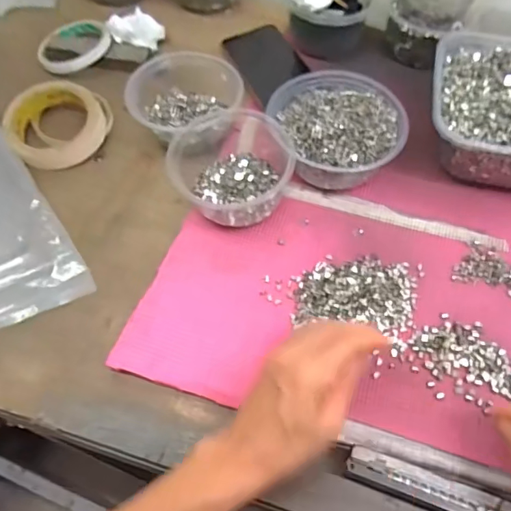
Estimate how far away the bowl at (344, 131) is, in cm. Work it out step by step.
Opposite edges: (265, 111), (406, 111)
True span ≈ 14.8 cm
Span in pixels = 406 − 265 = 141 px
Focal length ≈ 480 px
Distance = focal length × true span / span in pixels = 480 × 14.8 / 141 = 50.4 cm
